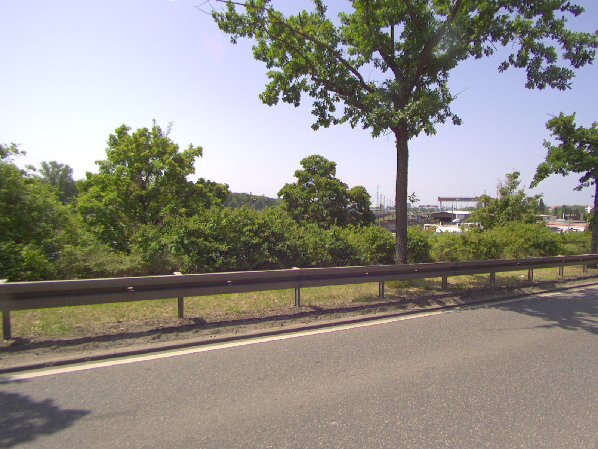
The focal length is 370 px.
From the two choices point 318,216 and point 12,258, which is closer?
point 12,258

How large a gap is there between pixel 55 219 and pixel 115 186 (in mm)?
1982

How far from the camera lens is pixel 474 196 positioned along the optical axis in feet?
81.1

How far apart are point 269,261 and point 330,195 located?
306 inches

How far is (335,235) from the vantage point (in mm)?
11836

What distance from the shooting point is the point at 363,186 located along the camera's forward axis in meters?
19.9

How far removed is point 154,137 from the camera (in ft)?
36.3

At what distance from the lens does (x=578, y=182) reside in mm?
15338

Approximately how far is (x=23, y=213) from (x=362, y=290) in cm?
777

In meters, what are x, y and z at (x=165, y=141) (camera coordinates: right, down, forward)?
(-4.08, -2.45, 11.35)

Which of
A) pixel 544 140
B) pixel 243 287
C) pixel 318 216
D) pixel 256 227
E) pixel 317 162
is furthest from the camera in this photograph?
pixel 318 216

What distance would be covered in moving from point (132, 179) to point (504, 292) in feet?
36.0

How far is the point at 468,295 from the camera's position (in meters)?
7.84

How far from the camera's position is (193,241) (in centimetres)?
946

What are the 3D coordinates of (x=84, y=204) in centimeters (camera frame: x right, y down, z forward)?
(-569, -51, 985)

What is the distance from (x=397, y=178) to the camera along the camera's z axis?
8.33 metres

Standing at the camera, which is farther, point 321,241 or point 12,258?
point 321,241

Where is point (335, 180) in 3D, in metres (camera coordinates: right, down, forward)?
(1.80, -2.06, 18.18)

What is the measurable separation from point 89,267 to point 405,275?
6719 millimetres

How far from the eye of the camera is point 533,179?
50.3ft

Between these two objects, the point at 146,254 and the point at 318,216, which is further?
the point at 318,216

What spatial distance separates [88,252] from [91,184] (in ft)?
12.5

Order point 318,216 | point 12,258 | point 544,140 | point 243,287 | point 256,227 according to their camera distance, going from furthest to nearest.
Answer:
point 318,216 > point 544,140 > point 256,227 > point 12,258 > point 243,287
